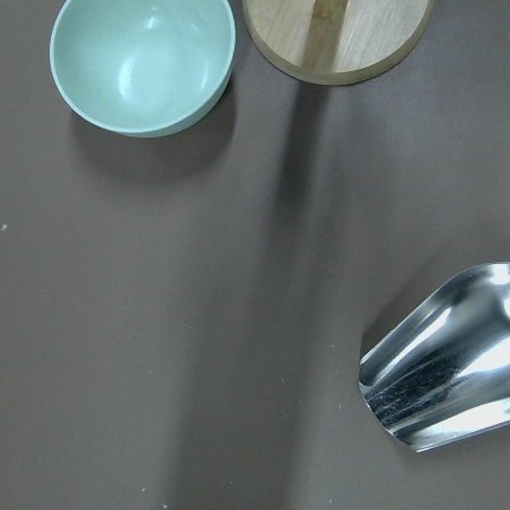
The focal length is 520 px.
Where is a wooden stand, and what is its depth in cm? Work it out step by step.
Pixel: (327, 25)
Opposite edges: (247, 26), (425, 26)
Size in pixels = 425 - 247 = 178 px
Actual size ~ 13.8 cm
Depth = focal length * actual size / size in pixels = 520 * 13.8 / 178 = 40.3 cm
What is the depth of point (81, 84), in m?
0.390
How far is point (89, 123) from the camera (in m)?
0.423
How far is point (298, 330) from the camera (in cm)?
38.1
